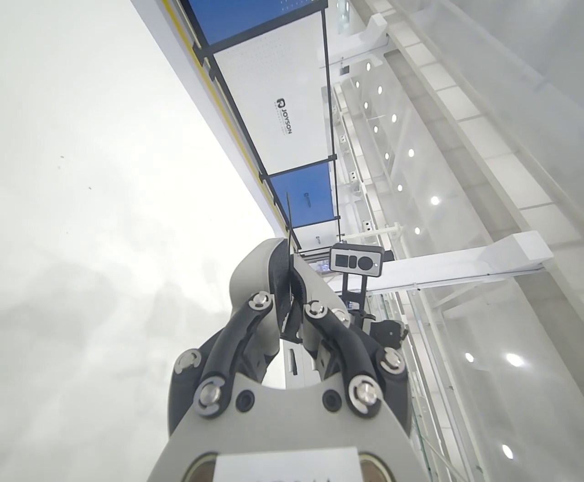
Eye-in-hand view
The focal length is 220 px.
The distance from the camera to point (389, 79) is 4.91 meters.
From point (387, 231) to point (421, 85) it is 3.16 meters.
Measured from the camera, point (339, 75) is 5.48 meters away.
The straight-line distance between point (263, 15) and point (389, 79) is 4.98 meters.
